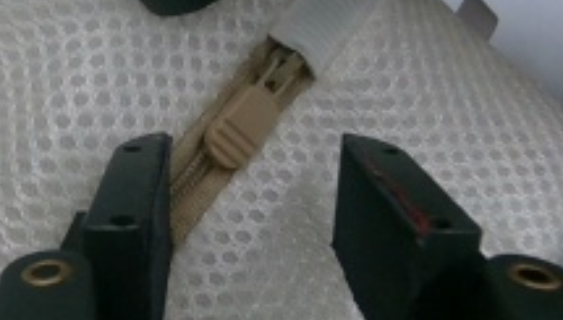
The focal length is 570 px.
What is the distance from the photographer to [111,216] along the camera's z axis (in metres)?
0.069

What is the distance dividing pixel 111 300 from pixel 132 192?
0.050 feet

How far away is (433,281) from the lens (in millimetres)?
73

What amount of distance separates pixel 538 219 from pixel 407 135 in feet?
0.103

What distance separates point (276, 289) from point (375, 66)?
5.1 cm

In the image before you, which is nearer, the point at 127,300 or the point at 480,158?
the point at 127,300

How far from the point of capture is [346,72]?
122 mm

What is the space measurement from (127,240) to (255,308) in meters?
0.052

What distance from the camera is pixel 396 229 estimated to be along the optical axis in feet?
0.252

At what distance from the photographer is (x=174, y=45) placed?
114 millimetres

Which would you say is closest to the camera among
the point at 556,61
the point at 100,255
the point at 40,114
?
the point at 100,255

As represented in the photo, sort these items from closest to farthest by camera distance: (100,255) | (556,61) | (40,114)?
1. (100,255)
2. (40,114)
3. (556,61)

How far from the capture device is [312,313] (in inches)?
4.53

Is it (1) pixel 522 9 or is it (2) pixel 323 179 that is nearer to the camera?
(2) pixel 323 179

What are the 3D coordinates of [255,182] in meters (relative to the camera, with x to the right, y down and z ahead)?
(-0.006, 0.005, 0.118)

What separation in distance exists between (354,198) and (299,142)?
33 mm

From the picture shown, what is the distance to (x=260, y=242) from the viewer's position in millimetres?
116

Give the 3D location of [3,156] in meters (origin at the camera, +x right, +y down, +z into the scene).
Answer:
(-0.058, -0.001, 0.111)

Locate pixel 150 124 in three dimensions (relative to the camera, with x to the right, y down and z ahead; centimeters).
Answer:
(-2.7, -0.7, 11.4)

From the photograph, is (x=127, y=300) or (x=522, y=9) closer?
(x=127, y=300)

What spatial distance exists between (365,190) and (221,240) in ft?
0.128

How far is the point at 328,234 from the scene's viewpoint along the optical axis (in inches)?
4.71

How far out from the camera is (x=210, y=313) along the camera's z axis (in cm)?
11.2
